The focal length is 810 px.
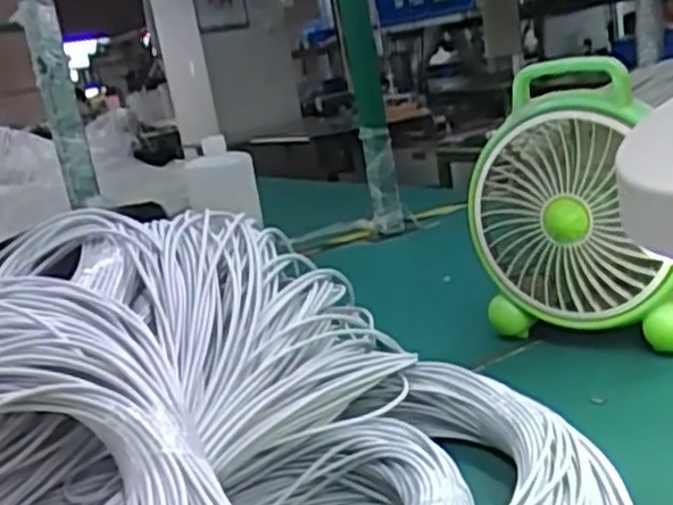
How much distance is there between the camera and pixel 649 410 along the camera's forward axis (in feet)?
2.030

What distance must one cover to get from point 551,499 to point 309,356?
183 millimetres

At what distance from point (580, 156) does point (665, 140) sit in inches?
7.26

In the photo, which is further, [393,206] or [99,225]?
[393,206]

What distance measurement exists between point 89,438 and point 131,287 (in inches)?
5.33

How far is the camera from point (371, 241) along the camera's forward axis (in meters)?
1.228

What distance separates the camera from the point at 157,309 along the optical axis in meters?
0.561

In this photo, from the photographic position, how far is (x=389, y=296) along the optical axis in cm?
106.5

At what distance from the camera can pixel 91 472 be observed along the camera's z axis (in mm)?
499

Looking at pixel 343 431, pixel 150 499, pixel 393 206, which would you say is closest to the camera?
pixel 150 499

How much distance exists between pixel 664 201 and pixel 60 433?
366 millimetres

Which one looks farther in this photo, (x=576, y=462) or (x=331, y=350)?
(x=331, y=350)

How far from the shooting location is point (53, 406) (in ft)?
1.432

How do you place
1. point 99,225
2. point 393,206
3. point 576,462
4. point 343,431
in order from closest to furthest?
point 576,462 < point 343,431 < point 99,225 < point 393,206

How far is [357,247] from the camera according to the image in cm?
123.8

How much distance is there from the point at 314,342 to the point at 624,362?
1.013 feet

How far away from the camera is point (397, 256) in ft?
3.910

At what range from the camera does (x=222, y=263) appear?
0.585m

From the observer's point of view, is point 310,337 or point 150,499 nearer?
point 150,499

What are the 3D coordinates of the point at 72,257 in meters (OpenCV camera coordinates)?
(-0.203, 0.004, 0.628)

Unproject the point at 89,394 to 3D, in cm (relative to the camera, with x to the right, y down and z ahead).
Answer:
(-13.1, 7.5, 43.3)

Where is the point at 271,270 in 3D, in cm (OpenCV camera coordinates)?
(-4.8, 1.3, 59.1)

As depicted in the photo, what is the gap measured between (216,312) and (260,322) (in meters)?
0.031
